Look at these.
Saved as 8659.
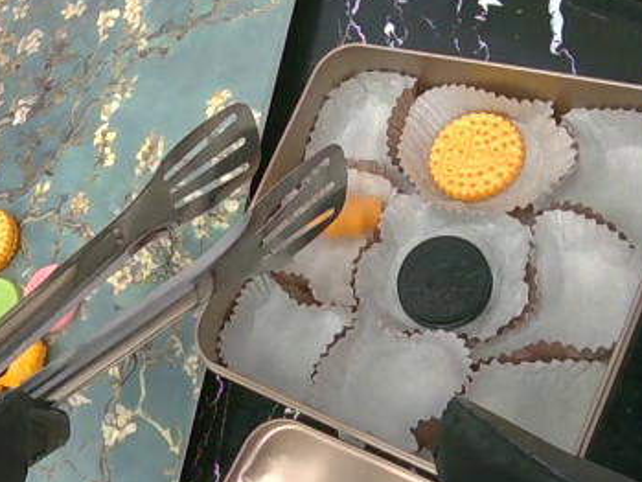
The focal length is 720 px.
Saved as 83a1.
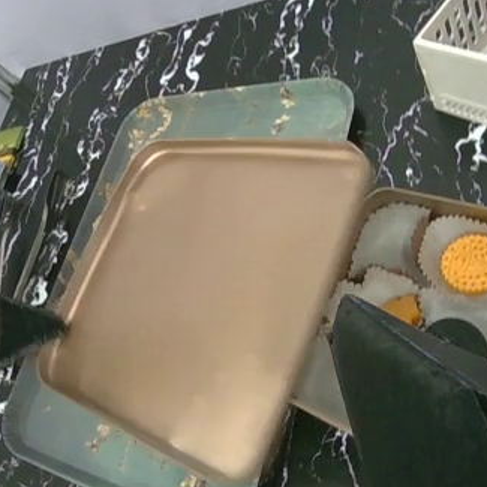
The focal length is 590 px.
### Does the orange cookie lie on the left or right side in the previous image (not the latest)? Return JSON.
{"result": "right"}

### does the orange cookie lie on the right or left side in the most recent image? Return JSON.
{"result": "right"}

